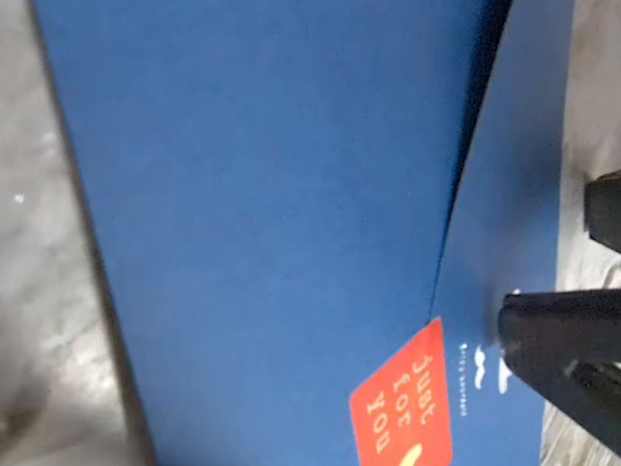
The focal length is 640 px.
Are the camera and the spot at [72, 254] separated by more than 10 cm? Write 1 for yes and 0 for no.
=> 0
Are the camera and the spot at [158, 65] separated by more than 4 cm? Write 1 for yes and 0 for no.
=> 1
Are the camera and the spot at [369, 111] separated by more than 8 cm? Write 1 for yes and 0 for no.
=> 1
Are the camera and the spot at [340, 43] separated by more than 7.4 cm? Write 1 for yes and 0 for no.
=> 1
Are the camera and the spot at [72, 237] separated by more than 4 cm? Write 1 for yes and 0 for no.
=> 1
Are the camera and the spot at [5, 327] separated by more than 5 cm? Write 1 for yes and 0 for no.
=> 1
